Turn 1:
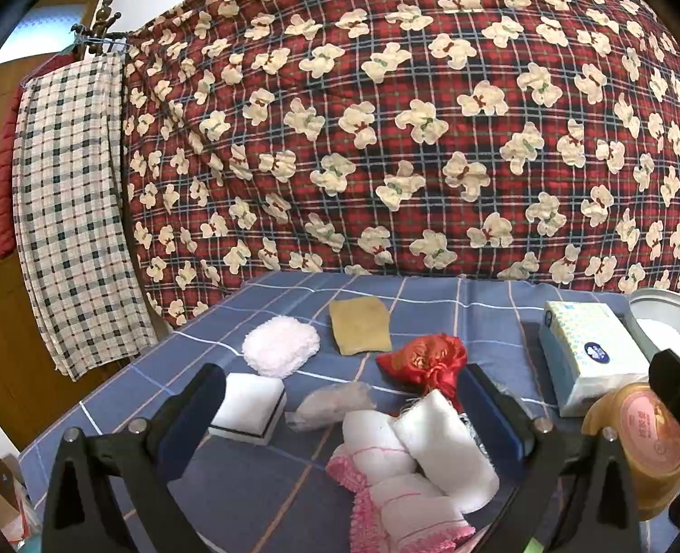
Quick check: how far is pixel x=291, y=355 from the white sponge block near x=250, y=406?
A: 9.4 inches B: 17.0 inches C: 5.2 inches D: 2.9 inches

D

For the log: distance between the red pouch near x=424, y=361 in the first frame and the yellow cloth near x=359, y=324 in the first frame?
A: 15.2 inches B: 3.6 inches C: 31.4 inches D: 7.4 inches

B

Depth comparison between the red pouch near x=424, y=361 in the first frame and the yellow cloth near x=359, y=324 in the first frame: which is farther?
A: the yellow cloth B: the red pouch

A

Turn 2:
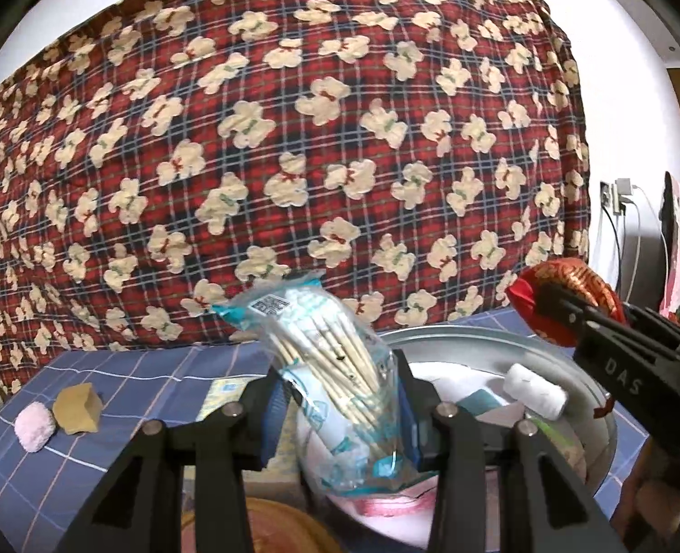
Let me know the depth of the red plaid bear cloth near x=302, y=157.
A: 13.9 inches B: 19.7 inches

A

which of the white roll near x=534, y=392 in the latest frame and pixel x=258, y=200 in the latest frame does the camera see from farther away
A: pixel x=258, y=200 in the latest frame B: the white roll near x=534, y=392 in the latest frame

A

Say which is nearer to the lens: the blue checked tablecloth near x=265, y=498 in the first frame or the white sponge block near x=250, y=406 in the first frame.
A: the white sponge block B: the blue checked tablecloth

B

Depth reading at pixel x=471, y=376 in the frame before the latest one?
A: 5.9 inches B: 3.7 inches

B

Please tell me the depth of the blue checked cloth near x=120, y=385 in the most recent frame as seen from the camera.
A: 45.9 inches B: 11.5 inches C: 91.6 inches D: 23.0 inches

B

